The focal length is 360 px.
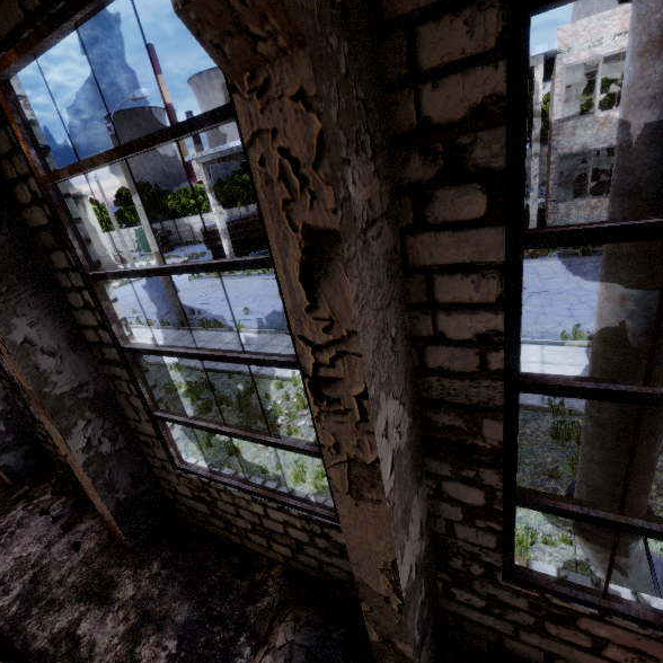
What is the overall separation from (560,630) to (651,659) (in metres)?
0.60

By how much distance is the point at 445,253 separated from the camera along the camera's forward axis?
223 cm

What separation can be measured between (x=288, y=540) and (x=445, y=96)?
199 inches

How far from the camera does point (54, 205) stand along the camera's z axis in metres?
3.88

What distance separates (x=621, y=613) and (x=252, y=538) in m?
4.25

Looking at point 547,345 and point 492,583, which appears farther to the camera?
point 547,345

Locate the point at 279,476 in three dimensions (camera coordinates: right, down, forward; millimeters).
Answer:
(-1088, 2991, 7368)

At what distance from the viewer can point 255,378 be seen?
11.4 metres

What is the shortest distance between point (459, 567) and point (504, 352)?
7.80 feet

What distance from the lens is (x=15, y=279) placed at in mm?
4140

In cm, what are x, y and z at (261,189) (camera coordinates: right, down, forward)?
(-33, -66, 170)

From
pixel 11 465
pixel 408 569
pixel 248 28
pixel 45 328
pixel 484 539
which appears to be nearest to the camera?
pixel 248 28

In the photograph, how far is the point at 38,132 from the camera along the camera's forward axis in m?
3.82

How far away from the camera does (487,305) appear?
7.41ft

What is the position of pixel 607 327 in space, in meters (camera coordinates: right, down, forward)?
(2.25, -0.03, 3.01)

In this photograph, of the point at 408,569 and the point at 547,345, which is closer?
the point at 408,569

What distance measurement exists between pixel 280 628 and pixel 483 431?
3.59m

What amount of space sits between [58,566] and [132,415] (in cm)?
300

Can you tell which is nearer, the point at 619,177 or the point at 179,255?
the point at 619,177

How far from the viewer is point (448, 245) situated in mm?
2210

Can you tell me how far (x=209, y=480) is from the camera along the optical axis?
5.08m

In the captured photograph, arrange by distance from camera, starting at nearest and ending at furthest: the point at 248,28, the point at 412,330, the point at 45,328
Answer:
the point at 248,28, the point at 412,330, the point at 45,328

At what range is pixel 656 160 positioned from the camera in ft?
7.86
